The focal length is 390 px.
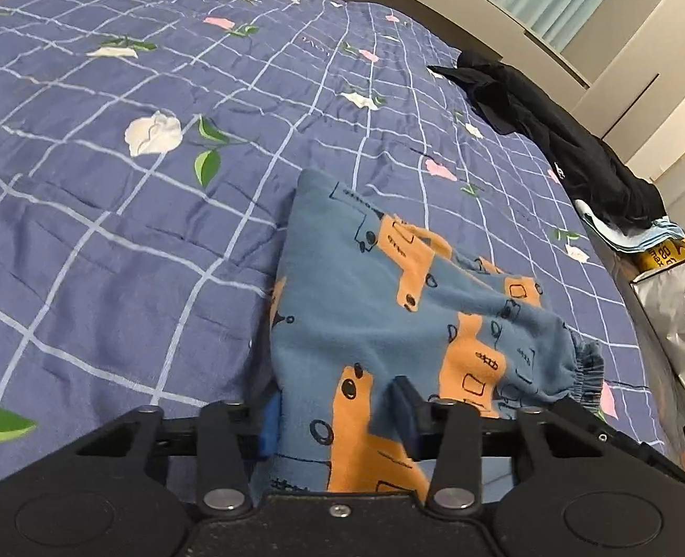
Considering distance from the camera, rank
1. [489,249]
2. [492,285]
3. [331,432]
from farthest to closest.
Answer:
[489,249] > [492,285] > [331,432]

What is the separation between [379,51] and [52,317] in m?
0.74

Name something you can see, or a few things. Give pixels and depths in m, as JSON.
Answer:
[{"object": "purple checked quilt", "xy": [125, 244], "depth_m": 0.181}, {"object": "black garment", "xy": [561, 139], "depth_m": 0.828}]

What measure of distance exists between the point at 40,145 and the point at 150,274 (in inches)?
4.92

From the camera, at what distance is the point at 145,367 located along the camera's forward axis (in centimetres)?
15.1

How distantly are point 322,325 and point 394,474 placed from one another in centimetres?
6.9

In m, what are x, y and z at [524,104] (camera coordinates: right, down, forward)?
(0.457, -0.442, 0.843)

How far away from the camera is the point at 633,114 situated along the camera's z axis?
158.7 cm

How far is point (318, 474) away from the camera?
0.13m

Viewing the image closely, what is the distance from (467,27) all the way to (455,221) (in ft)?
5.31

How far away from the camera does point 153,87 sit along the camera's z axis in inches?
10.47

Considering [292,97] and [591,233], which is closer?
[292,97]

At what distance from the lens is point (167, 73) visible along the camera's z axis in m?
0.29

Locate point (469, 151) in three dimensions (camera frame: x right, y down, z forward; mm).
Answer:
(166, -168, 479)

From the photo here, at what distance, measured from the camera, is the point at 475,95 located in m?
0.72

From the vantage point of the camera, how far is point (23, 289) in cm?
13.8

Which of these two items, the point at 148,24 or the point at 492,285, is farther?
the point at 148,24

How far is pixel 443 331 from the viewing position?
7.71 inches
